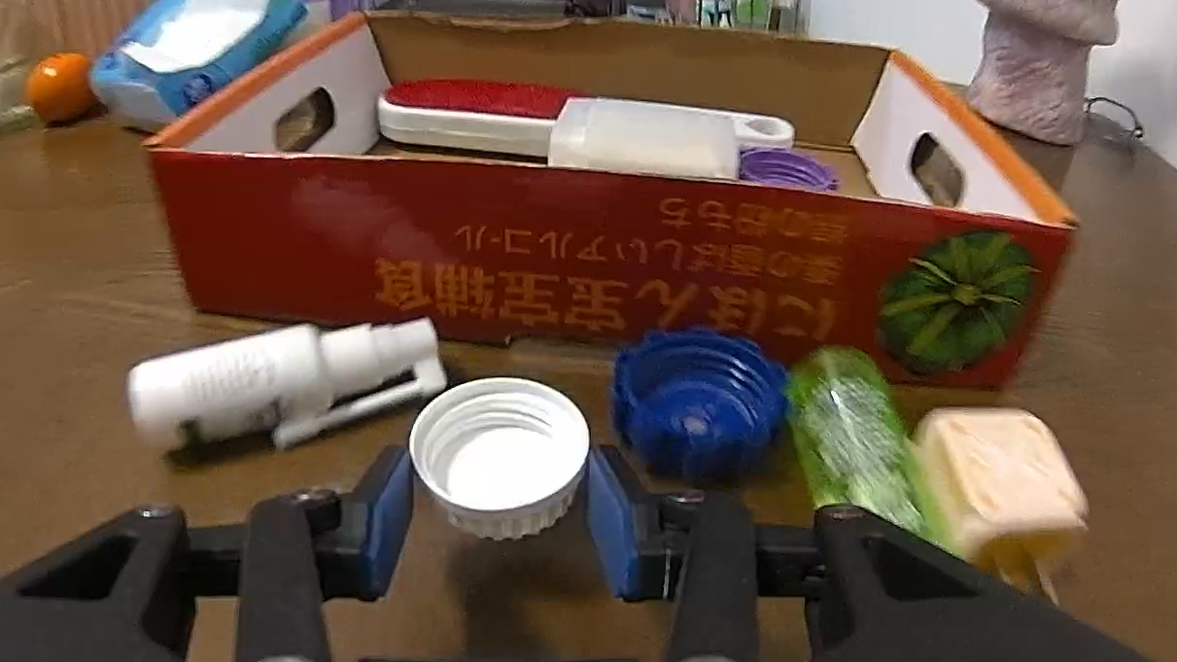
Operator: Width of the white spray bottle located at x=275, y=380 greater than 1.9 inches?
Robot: No.
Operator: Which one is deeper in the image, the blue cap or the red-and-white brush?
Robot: The red-and-white brush.
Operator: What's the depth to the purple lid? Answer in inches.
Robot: 13 inches.
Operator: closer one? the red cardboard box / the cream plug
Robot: The cream plug.
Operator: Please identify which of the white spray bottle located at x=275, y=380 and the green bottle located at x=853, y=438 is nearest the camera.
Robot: The green bottle.
